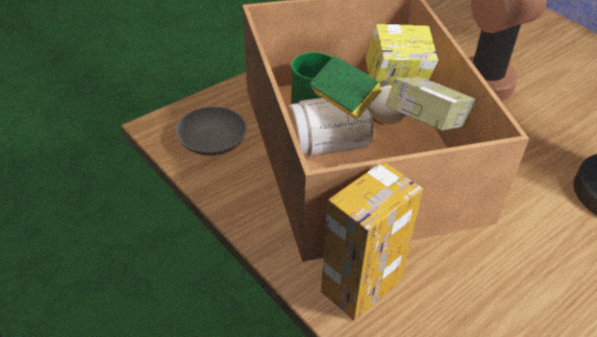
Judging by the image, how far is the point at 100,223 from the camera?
1.94 m

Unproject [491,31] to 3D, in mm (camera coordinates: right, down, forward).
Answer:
(322, -229, 1038)

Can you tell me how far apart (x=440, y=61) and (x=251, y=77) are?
31.3 cm

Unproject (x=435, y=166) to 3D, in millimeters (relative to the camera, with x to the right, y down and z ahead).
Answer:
(176, -3, 794)

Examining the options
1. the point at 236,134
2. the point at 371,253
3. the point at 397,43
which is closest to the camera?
the point at 371,253

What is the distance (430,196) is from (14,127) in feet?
6.06

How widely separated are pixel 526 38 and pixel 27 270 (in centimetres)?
146.1

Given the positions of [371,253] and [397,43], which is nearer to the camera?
[371,253]

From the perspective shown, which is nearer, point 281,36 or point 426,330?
point 426,330

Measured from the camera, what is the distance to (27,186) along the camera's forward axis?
204.3cm

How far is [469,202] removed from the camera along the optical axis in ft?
2.84

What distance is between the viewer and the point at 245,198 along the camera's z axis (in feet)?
3.11

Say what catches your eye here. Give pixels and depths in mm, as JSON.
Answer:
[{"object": "sponge", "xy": [345, 87], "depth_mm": 926}, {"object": "box", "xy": [430, 103], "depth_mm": 837}, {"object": "bowl", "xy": [211, 131], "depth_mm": 1051}, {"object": "jar", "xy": [329, 128], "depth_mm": 956}]

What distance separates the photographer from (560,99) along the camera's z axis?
1.14 m

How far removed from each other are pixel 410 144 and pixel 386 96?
14.5 centimetres

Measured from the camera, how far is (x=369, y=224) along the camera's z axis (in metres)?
0.68

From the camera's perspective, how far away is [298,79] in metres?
1.02

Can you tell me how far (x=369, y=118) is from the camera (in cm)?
96.8
